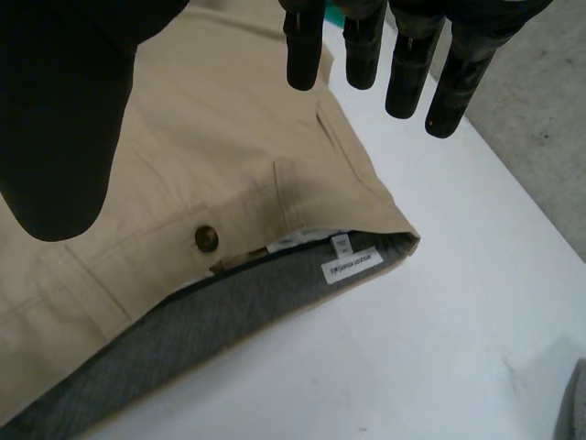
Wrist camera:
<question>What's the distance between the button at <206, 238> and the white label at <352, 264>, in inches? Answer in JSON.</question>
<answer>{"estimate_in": 5.4}</answer>
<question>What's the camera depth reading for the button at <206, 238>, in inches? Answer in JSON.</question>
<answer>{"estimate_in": 9.4}</answer>
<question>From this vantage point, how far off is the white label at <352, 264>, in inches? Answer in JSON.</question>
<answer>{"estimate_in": 12.4}</answer>
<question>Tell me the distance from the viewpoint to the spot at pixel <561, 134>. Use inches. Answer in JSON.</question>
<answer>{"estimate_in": 23.3}</answer>
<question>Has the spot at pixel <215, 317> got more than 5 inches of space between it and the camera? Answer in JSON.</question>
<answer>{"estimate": true}</answer>
